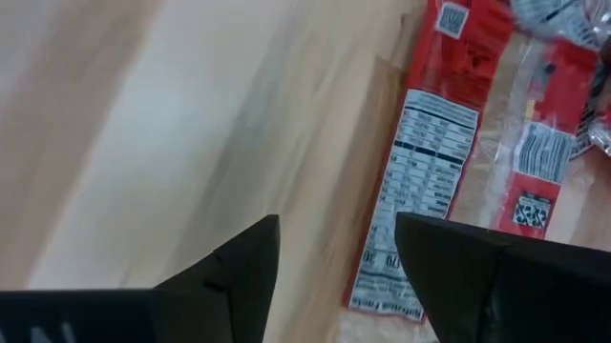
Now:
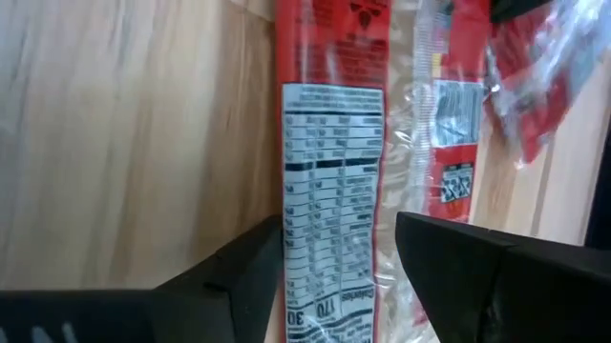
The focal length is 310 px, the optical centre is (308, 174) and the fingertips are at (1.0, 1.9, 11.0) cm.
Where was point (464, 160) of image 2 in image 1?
[543, 194]
